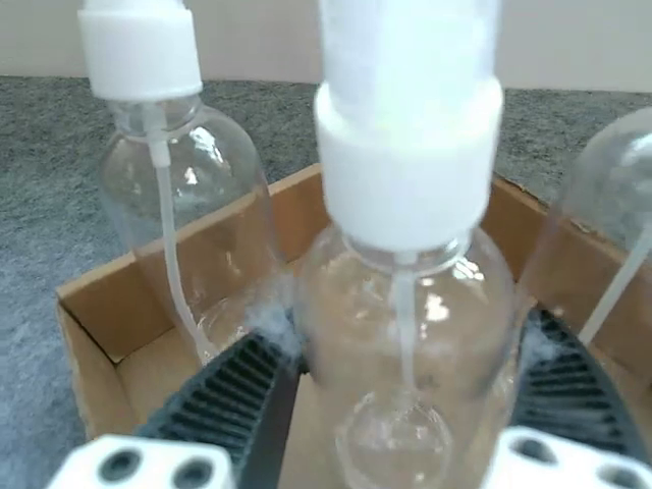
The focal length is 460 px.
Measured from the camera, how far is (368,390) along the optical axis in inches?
3.78

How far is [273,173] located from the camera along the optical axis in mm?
250

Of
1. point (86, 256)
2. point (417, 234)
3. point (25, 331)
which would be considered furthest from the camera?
point (86, 256)

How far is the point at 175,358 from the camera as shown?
0.176 m

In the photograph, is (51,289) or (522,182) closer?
(51,289)

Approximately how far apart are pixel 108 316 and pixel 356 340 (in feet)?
0.360

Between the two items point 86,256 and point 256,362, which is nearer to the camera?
point 256,362

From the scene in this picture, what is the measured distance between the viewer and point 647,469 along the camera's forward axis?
2.64 inches

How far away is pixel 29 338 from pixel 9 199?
105mm

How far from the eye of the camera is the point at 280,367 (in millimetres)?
103

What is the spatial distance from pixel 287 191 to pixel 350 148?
0.122 metres

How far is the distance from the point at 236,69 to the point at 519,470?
0.315 metres

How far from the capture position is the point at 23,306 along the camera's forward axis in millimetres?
202

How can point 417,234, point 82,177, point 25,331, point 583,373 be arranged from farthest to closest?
point 82,177, point 25,331, point 583,373, point 417,234

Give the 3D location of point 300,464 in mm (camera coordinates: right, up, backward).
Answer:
(-8, -70, -148)

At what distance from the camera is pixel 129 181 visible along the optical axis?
0.111 metres

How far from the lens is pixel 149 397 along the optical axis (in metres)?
0.166

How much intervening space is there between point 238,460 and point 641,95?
1.014 feet

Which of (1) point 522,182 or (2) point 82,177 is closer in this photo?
(1) point 522,182

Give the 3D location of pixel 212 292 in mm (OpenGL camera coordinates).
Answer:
(-35, -15, -141)

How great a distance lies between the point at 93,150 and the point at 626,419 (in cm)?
29.4

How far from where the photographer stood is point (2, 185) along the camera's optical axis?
10.38 inches

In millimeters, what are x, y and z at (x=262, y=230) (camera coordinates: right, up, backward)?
(-19, 4, -140)
